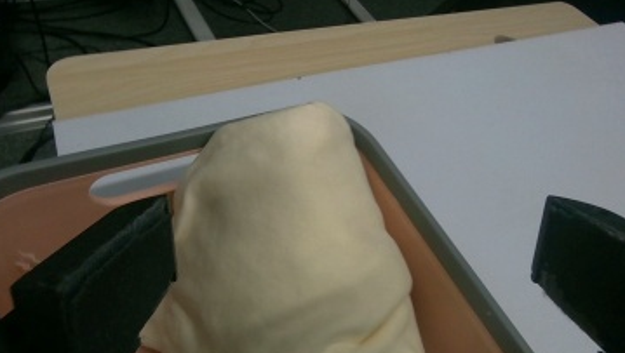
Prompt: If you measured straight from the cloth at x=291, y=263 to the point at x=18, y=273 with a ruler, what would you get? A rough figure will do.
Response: 13 centimeters.

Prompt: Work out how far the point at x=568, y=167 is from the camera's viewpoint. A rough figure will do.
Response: 36 centimeters.

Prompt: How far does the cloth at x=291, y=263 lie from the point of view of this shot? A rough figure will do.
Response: 14 centimeters.

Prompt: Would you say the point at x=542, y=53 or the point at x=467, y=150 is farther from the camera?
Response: The point at x=542, y=53.

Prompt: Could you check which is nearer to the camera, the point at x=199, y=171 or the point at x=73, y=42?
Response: The point at x=199, y=171.

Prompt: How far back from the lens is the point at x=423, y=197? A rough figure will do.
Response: 31 centimeters.

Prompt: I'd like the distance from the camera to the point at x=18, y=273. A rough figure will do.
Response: 18 centimeters.

